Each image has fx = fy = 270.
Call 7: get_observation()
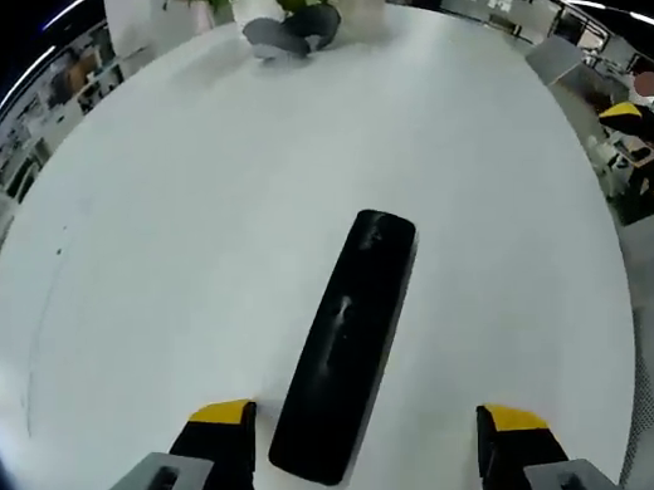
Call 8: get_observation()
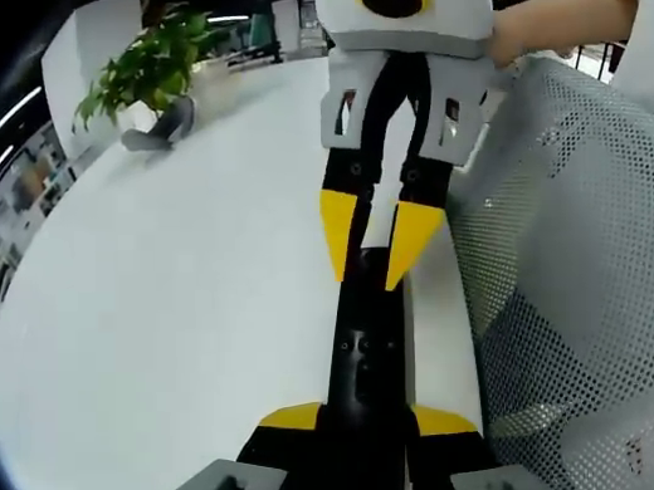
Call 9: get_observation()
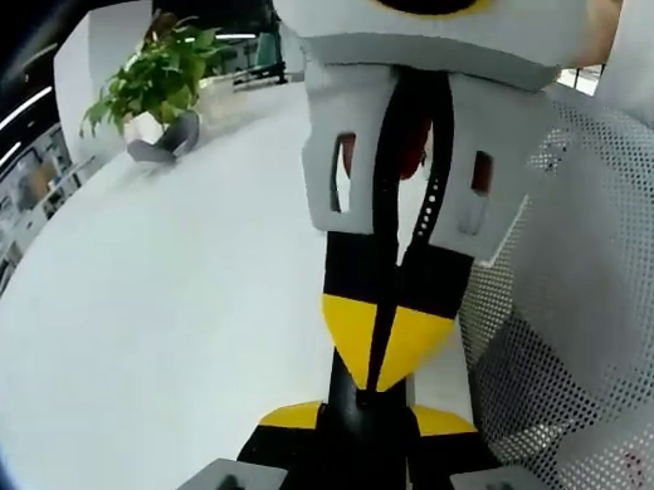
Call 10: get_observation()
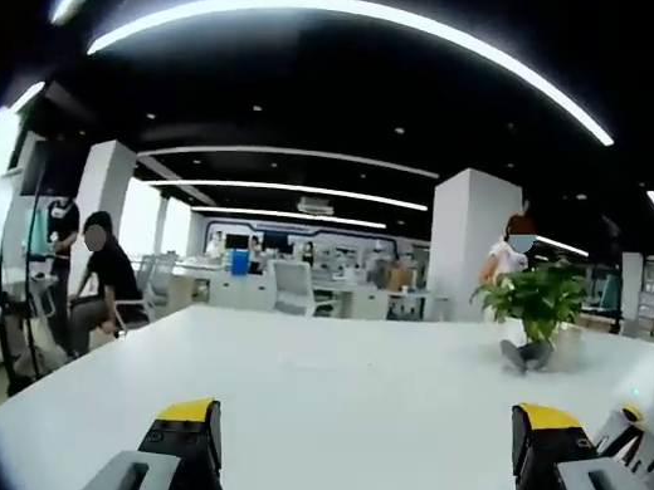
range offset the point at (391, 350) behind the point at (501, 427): 45.8cm
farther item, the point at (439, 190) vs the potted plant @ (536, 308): The point at (439, 190)
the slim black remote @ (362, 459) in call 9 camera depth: 7.8cm
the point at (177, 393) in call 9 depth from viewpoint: 13.0cm
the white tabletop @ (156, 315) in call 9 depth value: 17.9cm
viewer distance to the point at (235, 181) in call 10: 460.9cm
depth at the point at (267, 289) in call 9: 18.7cm
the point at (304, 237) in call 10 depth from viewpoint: 493.8cm
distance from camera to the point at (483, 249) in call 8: 17.3cm
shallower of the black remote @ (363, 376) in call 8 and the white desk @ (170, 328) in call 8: The black remote
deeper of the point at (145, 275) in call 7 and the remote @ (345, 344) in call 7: The point at (145, 275) in call 7
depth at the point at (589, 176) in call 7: 20.5cm
